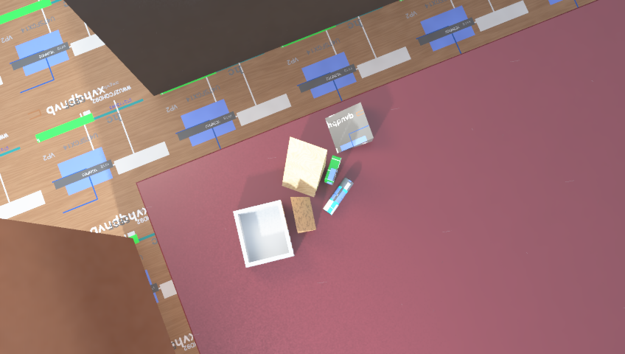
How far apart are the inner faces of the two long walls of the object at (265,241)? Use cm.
6.7 cm
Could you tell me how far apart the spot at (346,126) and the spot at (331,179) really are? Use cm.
10.5 cm
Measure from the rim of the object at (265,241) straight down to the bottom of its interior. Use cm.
2.9 cm
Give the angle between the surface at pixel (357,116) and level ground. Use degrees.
27°
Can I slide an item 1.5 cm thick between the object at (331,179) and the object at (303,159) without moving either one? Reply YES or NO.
NO
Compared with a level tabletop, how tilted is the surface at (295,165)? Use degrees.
71°
